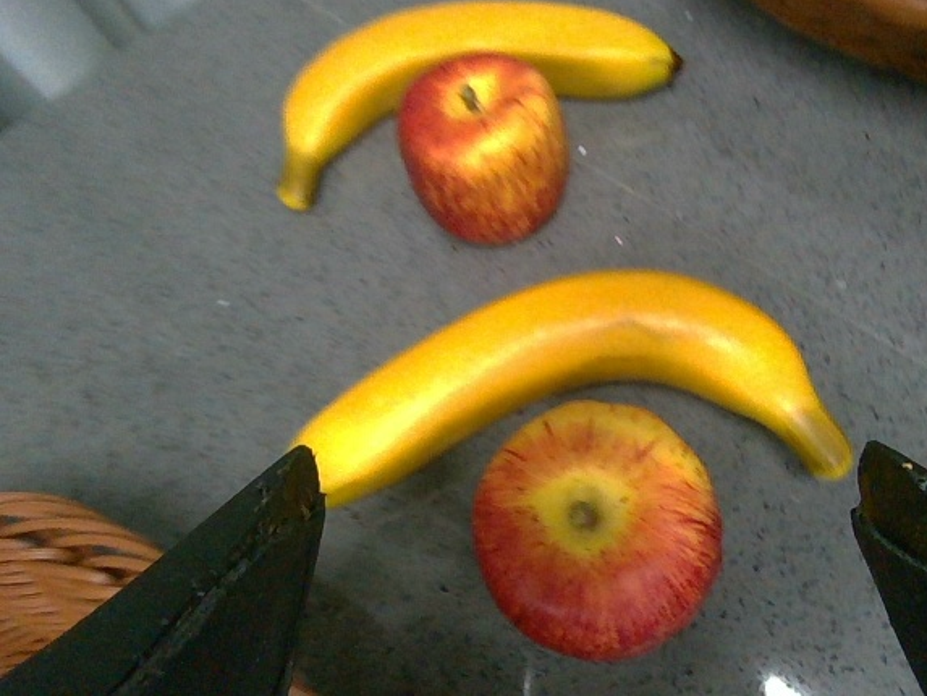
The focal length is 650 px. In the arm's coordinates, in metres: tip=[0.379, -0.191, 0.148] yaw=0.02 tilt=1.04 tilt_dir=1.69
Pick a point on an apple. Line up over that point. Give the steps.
Apple: pixel (599, 522)
Going straight down, the gripper lands at: (591, 541)
Gap right in the picture ≈ 0.002 m
Gap up in the picture ≈ 0.006 m
Picture right, in the arm's axes = (cos(yaw), sin(yaw)) = (cos(0.02), sin(0.02)) = (1.000, 0.020)
Picture up, in the arm's axes = (-sin(yaw), cos(yaw)) = (-0.020, 1.000)
Move = gap right × picture right + gap up × picture up = 0.002 × (1.000, 0.020) + 0.006 × (-0.020, 1.000) = (0.002, 0.006) m
New position = tip + move = (0.379, -0.191) + (0.002, 0.006) = (0.381, -0.185) m
Length of the move = √(0.002² + 0.006²) = 0.006 m
Lined up before moving (within 0.02 m)? 0.006 < 0.02, so yes
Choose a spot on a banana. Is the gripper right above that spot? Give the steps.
Banana: pixel (567, 332)
Going straight down, the gripper lands at: (591, 541)
Gap right in the picture ≈ -0.006 m
Gap up in the picture ≈ 0.072 m
Picture right, in the arm's axes = (cos(yaw), sin(yaw)) = (cos(0.02), sin(0.02)) = (1.000, 0.020)
Picture up, in the arm's axes = (-sin(yaw), cos(yaw)) = (-0.020, 1.000)
Move = gap right × picture right + gap up × picture up = -0.006 × (1.000, 0.020) + 0.072 × (-0.020, 1.000) = (-0.007, 0.072) m
New position = tip + move = (0.379, -0.191) + (-0.007, 0.072) = (0.372, -0.119) m
Length of the move = √((-0.007)² + 0.072²) = 0.072 m
Lined up (within 0.02 m)? 0.072 ≥ 0.02, so no
